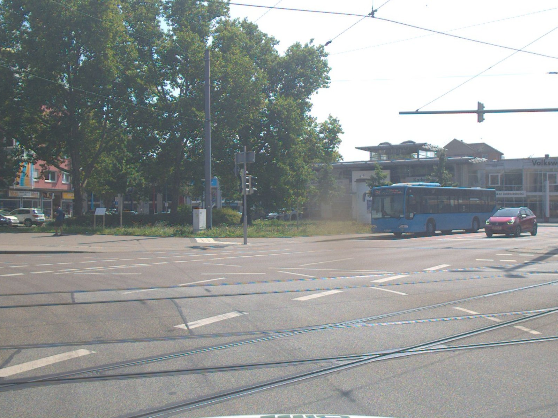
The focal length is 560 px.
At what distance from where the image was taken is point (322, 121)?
5398cm

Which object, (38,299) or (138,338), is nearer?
(138,338)

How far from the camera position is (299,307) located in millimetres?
8653

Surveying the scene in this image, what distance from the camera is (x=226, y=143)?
4728cm

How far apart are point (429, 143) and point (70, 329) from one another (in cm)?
7705

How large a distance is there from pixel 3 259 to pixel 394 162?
6117 centimetres

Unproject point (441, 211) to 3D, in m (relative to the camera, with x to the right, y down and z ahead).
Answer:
(9.91, 0.15, 34.38)

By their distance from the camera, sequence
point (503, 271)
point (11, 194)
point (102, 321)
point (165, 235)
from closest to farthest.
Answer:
point (102, 321) → point (503, 271) → point (165, 235) → point (11, 194)

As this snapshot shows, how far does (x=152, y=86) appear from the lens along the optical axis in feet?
145

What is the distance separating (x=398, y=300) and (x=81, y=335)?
16.8ft

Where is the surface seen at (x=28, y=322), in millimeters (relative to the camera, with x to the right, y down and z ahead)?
(-3402, 1467, 7626)

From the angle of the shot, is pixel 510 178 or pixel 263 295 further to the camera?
pixel 510 178

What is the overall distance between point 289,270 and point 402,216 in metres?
19.4

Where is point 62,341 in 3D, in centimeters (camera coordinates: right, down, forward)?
(-254, 148, 659)

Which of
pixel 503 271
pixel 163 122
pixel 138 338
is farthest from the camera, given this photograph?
pixel 163 122

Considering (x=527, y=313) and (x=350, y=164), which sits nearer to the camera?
(x=527, y=313)

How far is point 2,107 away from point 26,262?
2682cm

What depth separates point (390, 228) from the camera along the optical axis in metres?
32.6

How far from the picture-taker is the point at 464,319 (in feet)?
25.9

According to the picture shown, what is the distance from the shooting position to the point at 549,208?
66.4 meters

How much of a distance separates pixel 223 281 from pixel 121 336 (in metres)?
5.13

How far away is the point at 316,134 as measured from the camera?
51.7 metres

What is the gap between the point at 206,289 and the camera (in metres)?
10.8
